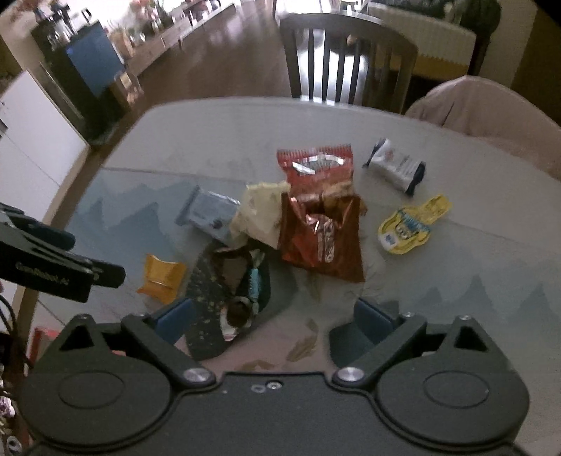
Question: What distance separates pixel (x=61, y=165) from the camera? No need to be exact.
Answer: 1393 millimetres.

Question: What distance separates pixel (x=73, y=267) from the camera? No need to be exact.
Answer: 114 millimetres.

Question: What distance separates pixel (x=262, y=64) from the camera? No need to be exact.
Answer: 1812 millimetres.

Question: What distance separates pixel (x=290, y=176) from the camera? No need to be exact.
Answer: 304 millimetres.

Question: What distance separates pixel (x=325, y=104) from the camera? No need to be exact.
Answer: 394 millimetres.

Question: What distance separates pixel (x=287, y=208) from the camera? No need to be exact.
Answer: 265 millimetres.

